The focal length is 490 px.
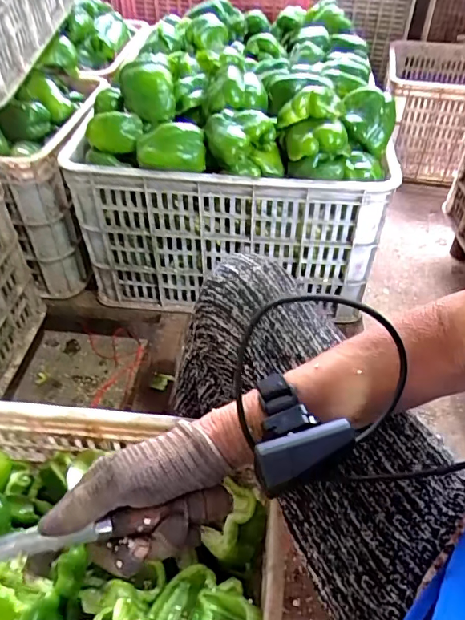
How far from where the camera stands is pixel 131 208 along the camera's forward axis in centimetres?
76.7

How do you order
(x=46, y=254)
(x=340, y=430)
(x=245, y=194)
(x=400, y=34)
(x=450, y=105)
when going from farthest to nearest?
(x=400, y=34) → (x=450, y=105) → (x=46, y=254) → (x=245, y=194) → (x=340, y=430)

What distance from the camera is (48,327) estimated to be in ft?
3.33

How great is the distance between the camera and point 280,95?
77.3 cm

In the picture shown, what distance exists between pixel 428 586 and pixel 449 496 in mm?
75

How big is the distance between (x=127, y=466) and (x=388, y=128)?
65.5 cm

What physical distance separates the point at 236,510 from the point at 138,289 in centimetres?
47.3

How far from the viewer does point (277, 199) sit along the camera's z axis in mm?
733

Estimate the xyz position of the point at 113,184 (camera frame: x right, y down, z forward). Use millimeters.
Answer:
(-176, -185, 736)

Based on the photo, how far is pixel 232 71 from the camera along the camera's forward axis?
0.73 m

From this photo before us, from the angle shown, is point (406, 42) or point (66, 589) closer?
point (66, 589)

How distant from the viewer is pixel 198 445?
342 mm

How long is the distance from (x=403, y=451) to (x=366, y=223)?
454 mm

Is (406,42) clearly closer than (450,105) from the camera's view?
No

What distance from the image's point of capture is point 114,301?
917 mm

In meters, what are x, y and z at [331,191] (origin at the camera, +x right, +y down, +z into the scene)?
(0.144, -0.172, 0.709)

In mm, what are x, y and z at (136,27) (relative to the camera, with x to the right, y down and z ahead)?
(-217, -643, 1150)

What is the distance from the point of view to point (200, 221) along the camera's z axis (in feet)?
2.55

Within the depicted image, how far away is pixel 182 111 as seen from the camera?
760mm

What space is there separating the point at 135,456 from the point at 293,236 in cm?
52.5

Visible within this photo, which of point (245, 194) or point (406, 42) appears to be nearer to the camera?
point (245, 194)

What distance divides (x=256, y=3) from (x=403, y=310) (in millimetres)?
1071

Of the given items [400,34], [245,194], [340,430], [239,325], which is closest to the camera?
[340,430]
